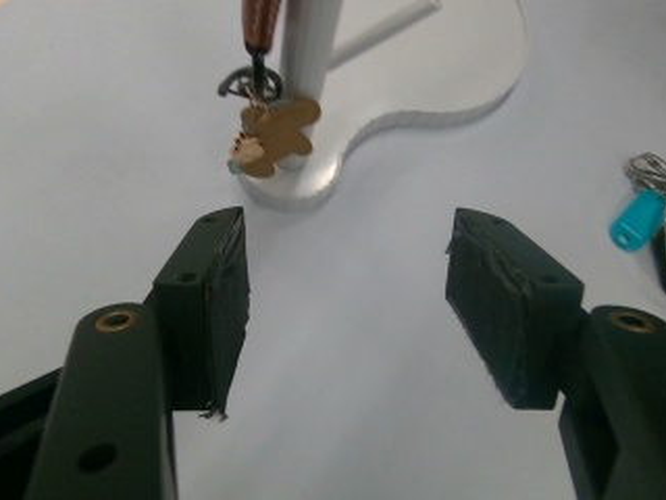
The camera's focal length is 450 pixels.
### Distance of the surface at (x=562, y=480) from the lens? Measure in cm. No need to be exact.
Depth: 23 centimetres.

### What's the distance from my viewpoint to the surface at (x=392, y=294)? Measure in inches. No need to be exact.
Roughly 10 inches.

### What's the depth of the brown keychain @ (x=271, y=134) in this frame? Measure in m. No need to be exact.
Roughly 0.20 metres.

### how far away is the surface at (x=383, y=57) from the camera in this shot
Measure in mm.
Roughly 287 millimetres from the viewpoint.

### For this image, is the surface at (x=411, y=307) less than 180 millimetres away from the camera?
No.

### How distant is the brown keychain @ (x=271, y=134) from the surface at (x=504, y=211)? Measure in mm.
That's roughly 158 millimetres.

